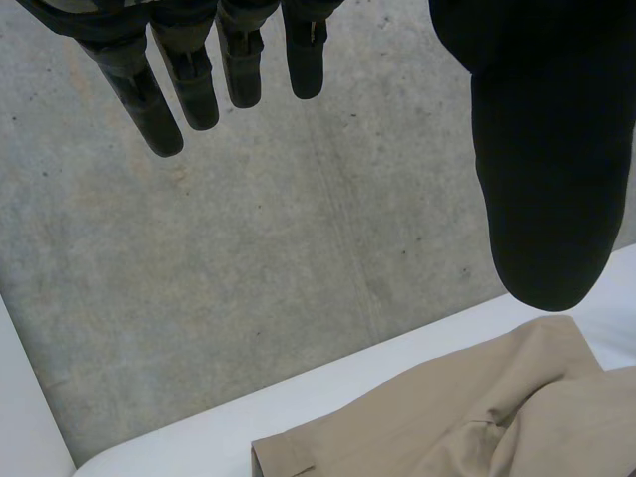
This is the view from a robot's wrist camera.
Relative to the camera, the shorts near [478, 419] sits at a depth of 39.1 cm.
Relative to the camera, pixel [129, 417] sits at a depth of 67.8 cm.
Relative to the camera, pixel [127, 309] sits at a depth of 66.3 cm.
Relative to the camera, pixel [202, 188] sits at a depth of 67.2 cm.
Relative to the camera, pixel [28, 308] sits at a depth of 63.2 cm.
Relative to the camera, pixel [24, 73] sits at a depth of 60.4 cm.
